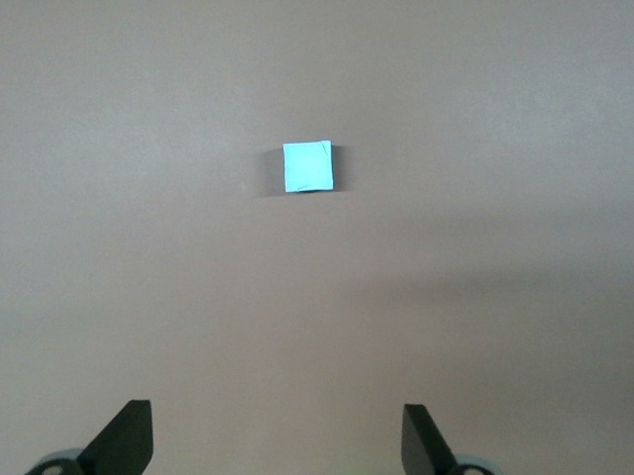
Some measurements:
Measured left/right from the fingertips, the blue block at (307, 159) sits 13mm right.
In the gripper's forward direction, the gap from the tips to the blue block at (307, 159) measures 387mm.
